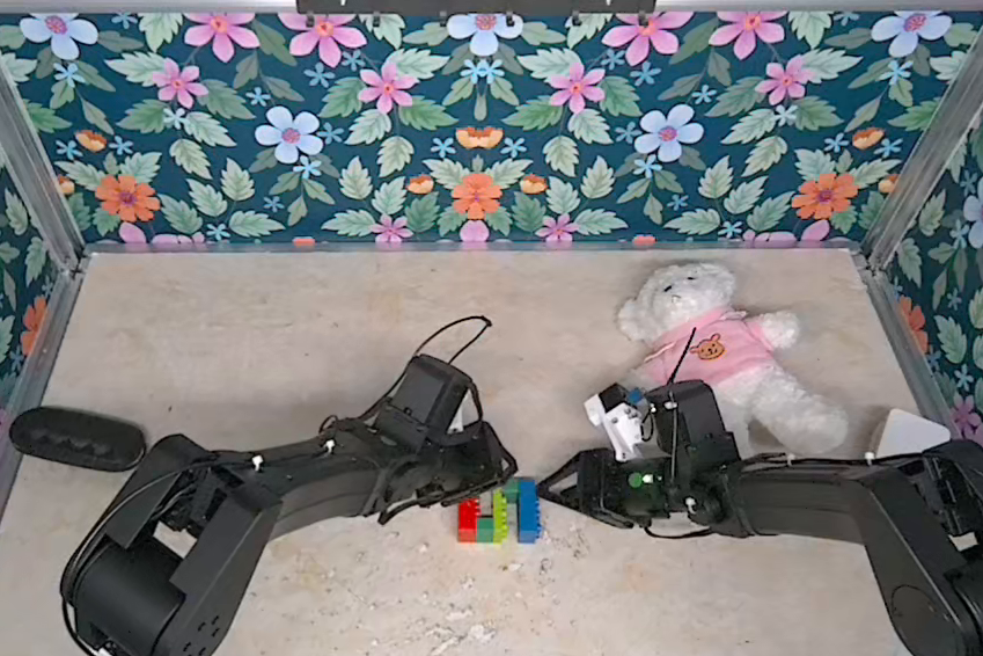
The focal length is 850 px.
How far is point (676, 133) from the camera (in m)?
1.119
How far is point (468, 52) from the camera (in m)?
1.026
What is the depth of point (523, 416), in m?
1.052
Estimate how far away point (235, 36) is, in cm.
100.2
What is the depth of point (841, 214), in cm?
122.9
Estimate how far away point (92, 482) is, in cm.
98.9
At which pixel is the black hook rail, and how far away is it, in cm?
(310, 0), 92.9 cm
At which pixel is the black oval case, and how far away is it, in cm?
(88, 439), 98.5 cm
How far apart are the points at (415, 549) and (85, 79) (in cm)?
69.7
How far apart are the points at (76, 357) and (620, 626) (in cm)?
75.6
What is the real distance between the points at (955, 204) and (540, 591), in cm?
73.6
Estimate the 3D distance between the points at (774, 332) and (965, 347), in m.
0.281
